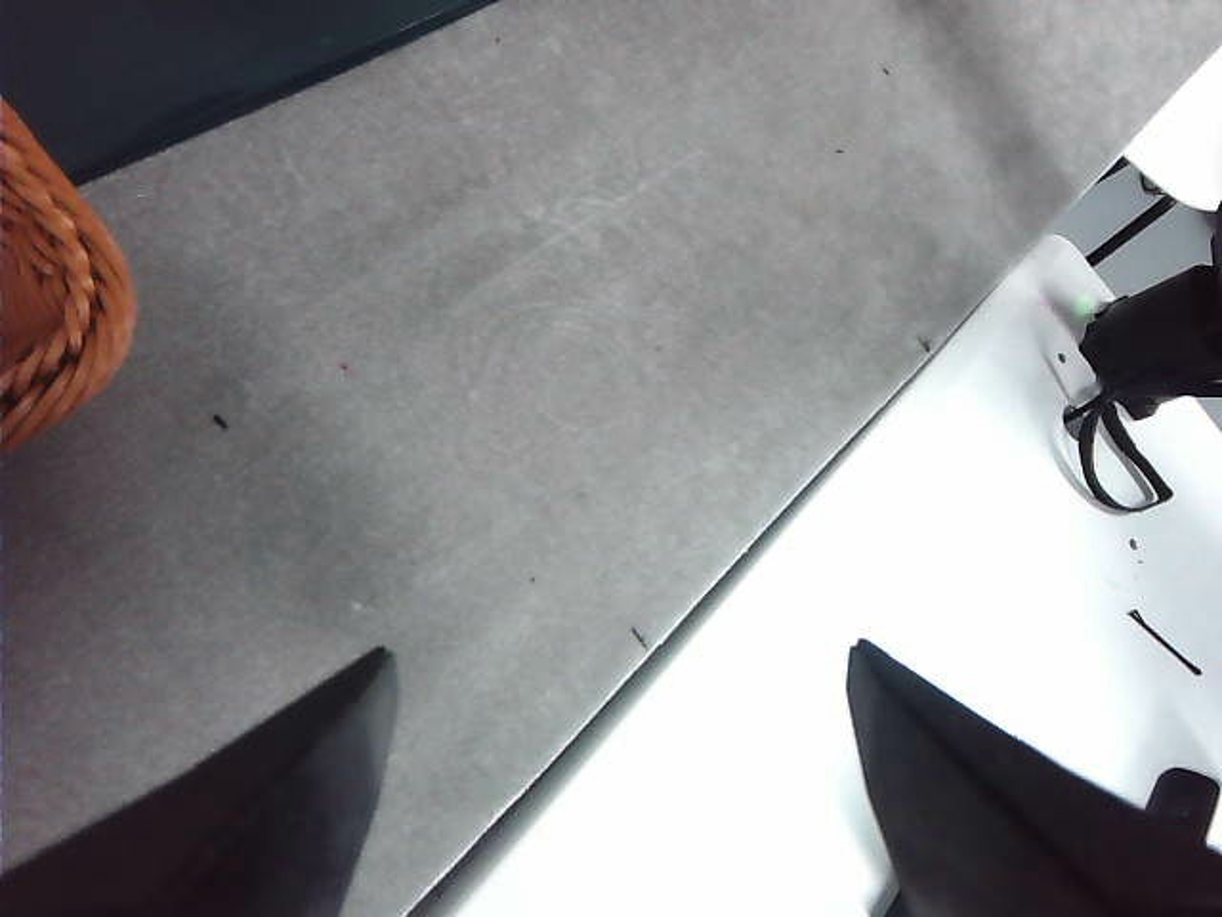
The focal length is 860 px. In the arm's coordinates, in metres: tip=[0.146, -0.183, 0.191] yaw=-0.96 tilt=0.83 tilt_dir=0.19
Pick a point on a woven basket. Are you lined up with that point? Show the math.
Woven basket: at (65, 277)
Going straight down, the gripper lands at: (403, 744)
Error right in the image ≈ -0.101 m
Error up in the image ≈ 0.099 m
Image right, in the arm's axes = (cos(yaw), sin(yaw)) = (cos(-0.96), sin(-0.96)) = (0.574, -0.819)
Image up, in the arm's axes = (-sin(yaw), cos(yaw)) = (0.819, 0.574)
Move = error right × image right + error up × image up = -0.101 × (0.574, -0.819) + 0.099 × (0.819, 0.574) = (0.023, 0.140) m
New position = tip + move = (0.146, -0.183) + (0.023, 0.140) = (0.169, -0.043) m
Distance to move = √(0.023² + 0.140²) = 0.142 m
Lined up (within 0.02 m)? 0.142 ≥ 0.02, so no
